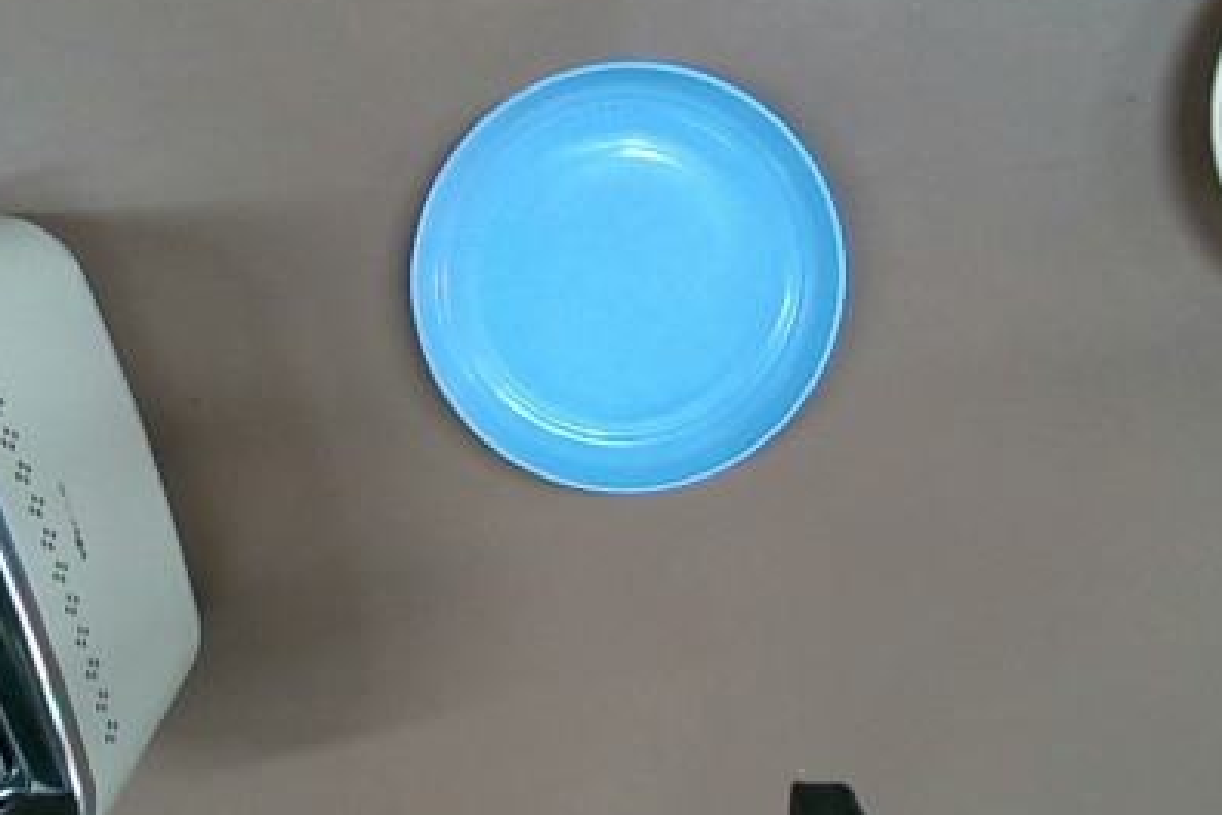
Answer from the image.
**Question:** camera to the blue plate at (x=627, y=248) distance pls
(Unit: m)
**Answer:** 0.559 metres.

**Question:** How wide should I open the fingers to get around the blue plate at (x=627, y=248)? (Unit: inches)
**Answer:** 7.8 inches.

